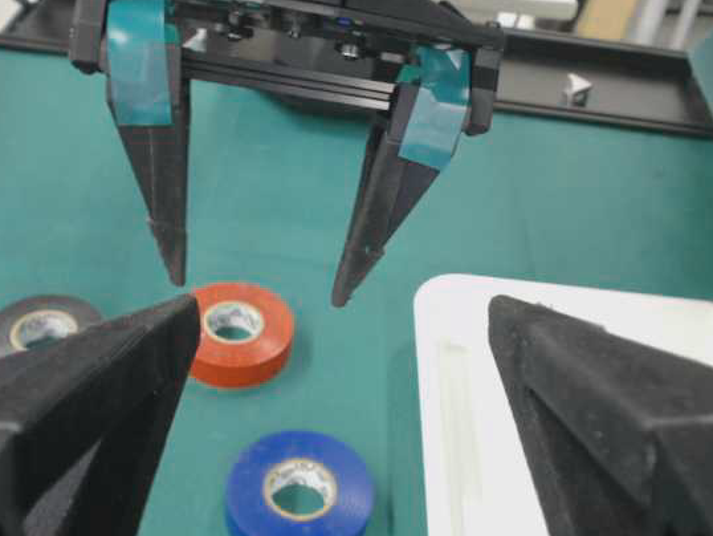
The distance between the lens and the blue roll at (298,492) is 44.3cm.
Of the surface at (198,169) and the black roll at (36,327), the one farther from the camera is the surface at (198,169).
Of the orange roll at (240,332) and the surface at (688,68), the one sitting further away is the surface at (688,68).
